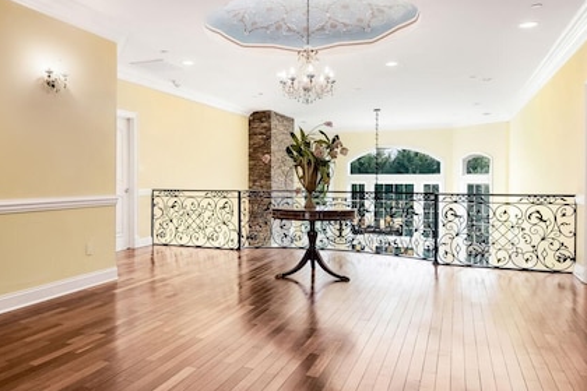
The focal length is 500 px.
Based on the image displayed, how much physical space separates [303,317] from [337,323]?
30 cm

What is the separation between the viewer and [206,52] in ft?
21.8

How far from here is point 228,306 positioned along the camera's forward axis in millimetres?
4503

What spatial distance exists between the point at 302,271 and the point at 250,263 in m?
0.95

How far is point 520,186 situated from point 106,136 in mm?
8786

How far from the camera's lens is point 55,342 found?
3.33m

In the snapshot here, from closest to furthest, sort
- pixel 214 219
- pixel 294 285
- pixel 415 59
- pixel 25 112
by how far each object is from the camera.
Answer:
pixel 25 112 → pixel 294 285 → pixel 415 59 → pixel 214 219

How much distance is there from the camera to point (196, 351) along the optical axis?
3274mm

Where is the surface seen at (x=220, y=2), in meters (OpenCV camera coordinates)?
(-0.71, -1.85, 4.82)

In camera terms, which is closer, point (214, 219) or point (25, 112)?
point (25, 112)

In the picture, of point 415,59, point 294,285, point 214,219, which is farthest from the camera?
point 214,219

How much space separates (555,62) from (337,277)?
13.9 feet

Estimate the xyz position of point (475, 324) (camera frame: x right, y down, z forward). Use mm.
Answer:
(1433, 1031, 4150)

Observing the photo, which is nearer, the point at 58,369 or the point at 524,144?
the point at 58,369

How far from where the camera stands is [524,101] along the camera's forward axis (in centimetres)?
1040

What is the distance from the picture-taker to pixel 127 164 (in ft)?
26.1

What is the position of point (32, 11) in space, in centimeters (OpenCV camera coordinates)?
(-237, -167, 438)

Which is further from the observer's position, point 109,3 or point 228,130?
point 228,130

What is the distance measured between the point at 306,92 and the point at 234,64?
1.47 m

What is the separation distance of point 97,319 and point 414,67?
19.4 ft

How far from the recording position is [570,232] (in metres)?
6.67

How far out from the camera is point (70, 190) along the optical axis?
489cm

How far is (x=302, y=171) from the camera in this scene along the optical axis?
572 cm
